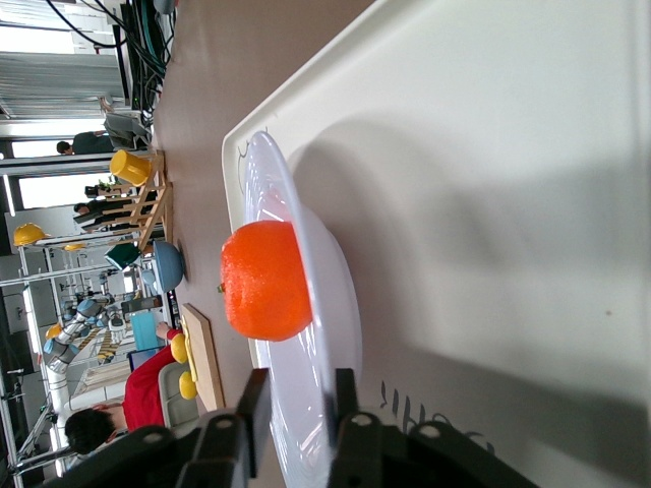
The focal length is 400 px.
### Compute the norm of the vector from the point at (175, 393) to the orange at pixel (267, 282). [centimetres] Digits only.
189.9

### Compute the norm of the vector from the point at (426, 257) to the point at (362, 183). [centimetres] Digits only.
5.7

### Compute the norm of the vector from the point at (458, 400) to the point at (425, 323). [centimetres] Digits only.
3.5

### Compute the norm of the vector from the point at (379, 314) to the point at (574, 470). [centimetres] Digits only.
10.7

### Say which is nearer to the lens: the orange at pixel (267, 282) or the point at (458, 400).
point at (458, 400)

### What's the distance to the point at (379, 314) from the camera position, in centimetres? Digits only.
21.3

